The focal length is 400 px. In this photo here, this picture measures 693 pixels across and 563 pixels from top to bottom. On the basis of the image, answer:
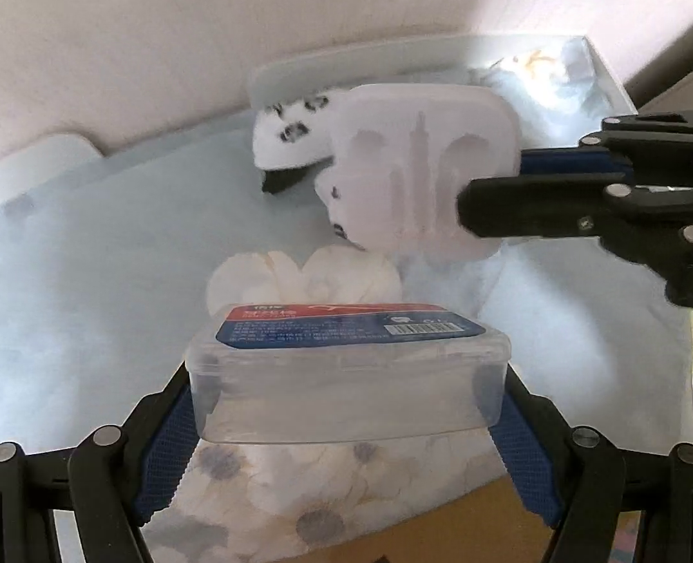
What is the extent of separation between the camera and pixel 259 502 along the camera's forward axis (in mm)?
197

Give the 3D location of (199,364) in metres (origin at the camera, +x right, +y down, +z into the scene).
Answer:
(-0.034, 0.019, 0.086)

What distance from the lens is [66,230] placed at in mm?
209

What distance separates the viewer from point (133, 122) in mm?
173

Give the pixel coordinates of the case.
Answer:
[418, 175]

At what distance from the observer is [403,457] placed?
211 mm

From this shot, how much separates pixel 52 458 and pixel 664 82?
0.575m

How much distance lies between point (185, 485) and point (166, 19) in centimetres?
23.2

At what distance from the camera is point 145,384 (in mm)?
201

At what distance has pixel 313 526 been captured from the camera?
0.197 meters

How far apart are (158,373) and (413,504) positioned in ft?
0.544

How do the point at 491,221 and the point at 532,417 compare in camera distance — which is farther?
the point at 491,221

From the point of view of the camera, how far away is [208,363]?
86 mm

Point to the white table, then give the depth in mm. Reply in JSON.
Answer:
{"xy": [24, 168], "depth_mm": 168}

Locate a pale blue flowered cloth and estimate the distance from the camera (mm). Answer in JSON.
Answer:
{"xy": [24, 310], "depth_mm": 196}

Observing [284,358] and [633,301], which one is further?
[633,301]

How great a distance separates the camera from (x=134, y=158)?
20.1 centimetres

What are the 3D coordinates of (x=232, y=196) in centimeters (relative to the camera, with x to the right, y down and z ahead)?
(-6.8, -5.0, 22.6)

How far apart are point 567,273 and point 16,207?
1.249ft

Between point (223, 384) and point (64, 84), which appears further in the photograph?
point (64, 84)
